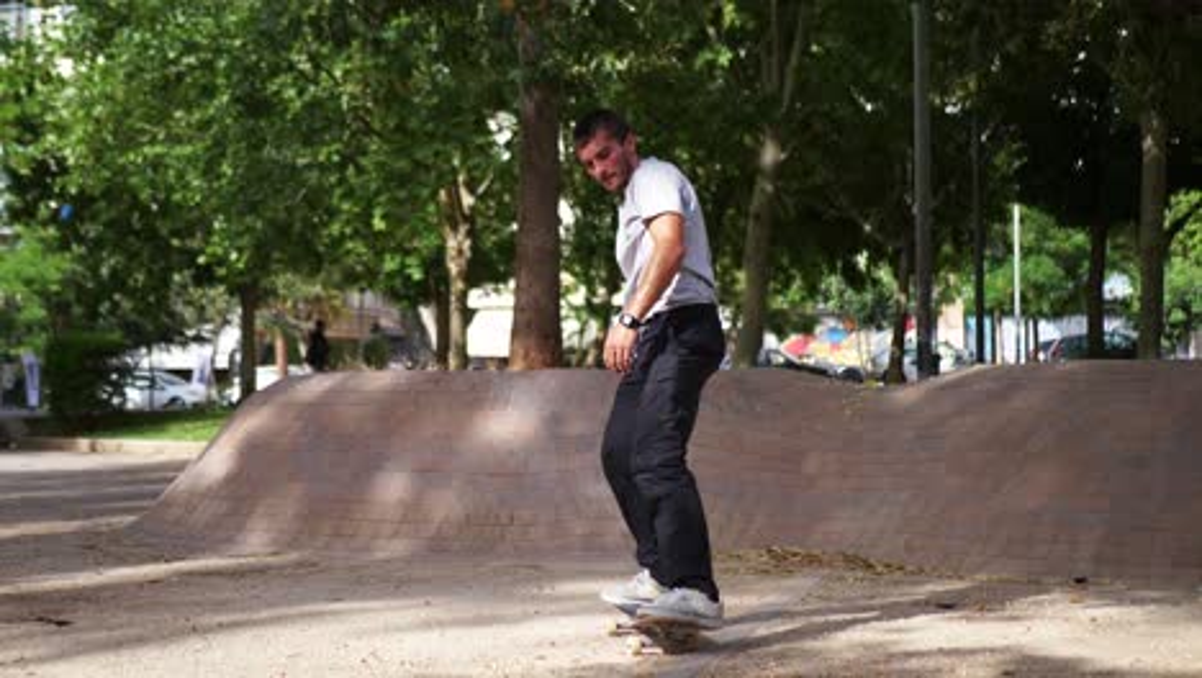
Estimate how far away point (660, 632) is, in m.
5.94
